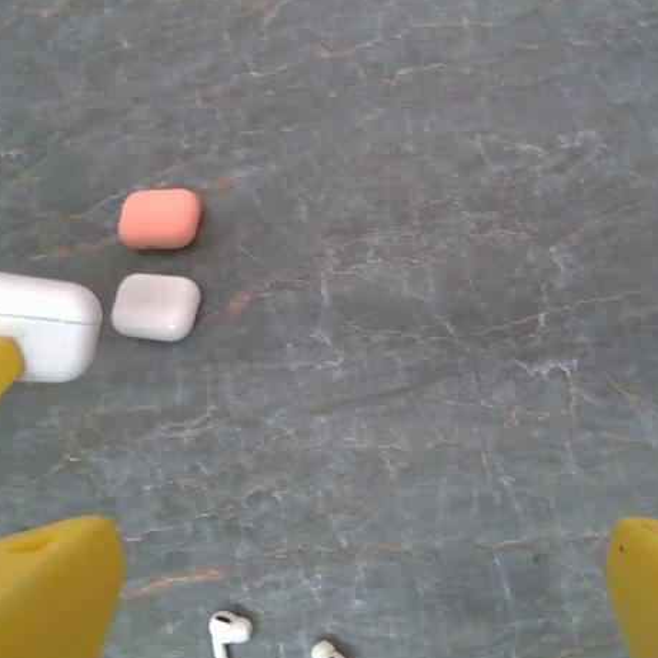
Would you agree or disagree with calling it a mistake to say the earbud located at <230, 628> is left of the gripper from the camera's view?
disagree
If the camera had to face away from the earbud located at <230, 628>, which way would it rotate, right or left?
right
